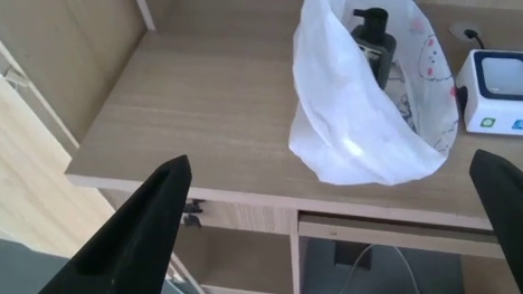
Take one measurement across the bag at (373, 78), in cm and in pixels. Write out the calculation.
True span ≈ 21.3 cm
Opposite edges: (294, 77), (453, 80)
Span in the image = √((453 - 294)² + (80 - 77)²) = 159 px
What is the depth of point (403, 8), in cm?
52.8
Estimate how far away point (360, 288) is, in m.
1.056
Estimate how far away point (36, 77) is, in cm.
45.8
